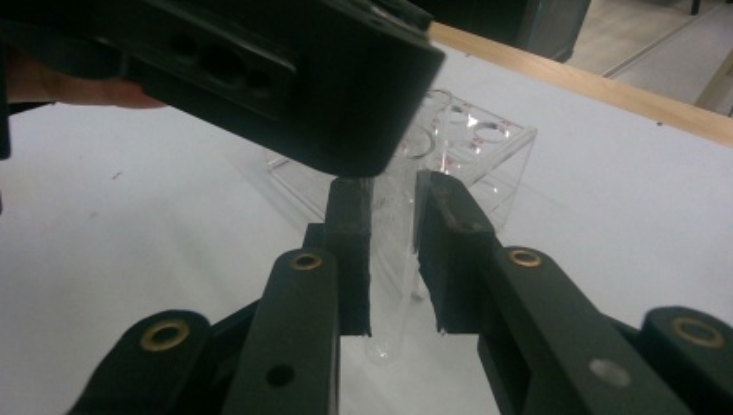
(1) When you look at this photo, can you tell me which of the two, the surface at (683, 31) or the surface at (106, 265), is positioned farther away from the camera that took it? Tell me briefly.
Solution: The surface at (683, 31), by depth.
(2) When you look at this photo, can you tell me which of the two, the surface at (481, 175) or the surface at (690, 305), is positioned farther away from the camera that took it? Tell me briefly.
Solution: The surface at (690, 305), by depth.
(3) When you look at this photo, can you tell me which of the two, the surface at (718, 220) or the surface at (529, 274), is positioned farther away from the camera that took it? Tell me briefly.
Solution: The surface at (718, 220), by depth.
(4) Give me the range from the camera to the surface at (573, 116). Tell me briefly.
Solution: 330 mm from the camera.
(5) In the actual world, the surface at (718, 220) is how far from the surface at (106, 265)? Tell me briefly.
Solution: Looks like 381 mm.
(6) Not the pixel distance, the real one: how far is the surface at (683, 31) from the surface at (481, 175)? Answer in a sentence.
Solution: My estimate is 3048 mm.
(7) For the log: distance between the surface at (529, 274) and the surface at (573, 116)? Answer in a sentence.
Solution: The distance is about 317 mm.
